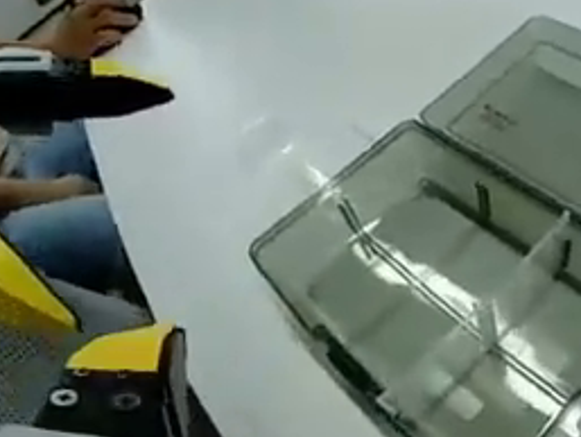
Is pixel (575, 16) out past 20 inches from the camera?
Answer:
no
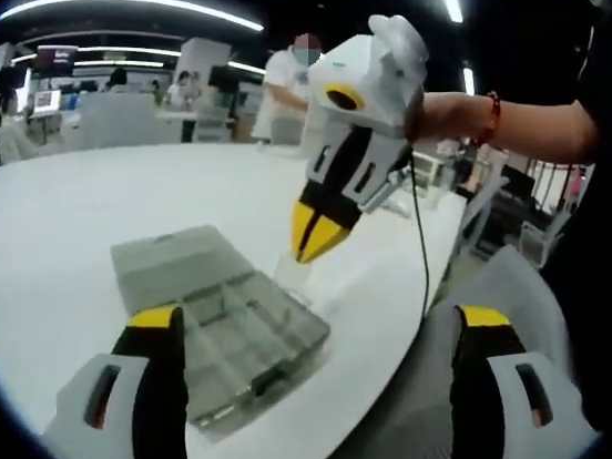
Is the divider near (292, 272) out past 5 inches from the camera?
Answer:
yes
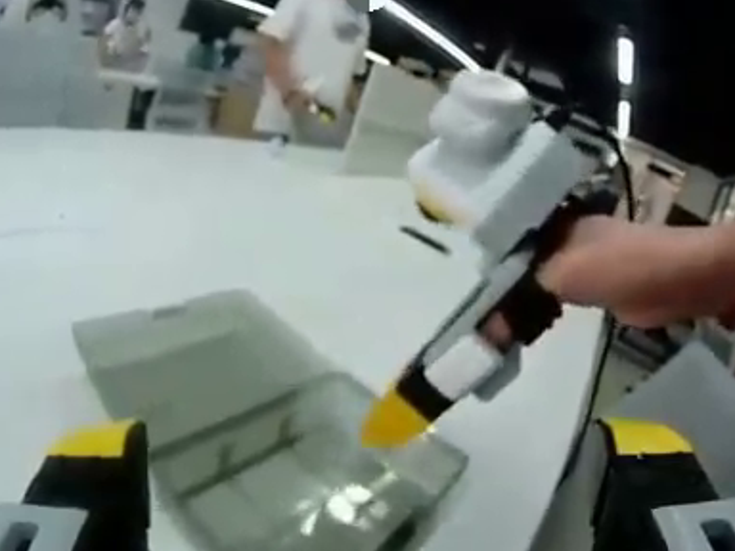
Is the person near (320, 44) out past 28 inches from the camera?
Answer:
yes
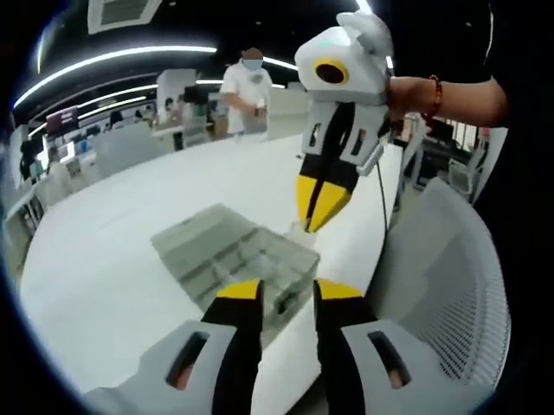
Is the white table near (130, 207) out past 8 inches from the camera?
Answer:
yes
